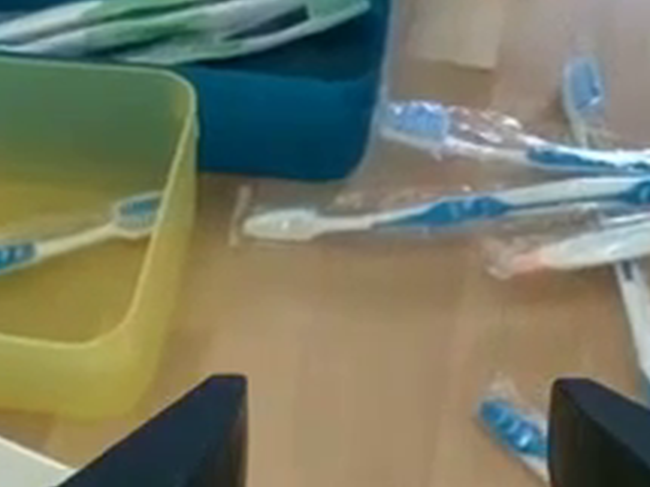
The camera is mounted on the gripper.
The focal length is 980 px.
The camera is separated from the surface at (185, 77) by 15in.
The distance between the lens and the surface at (201, 246) is 16in.
The surface at (421, 83) lies at roughly 19in from the camera.
The surface at (255, 455) has a depth from the camera of 14in.
